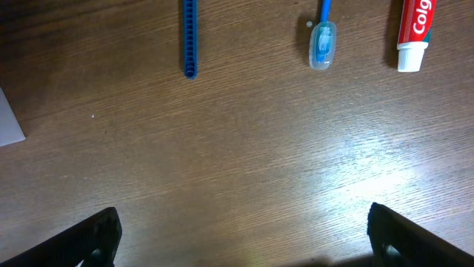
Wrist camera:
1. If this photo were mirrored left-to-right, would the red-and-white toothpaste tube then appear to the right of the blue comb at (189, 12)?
no
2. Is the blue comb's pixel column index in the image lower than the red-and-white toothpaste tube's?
yes
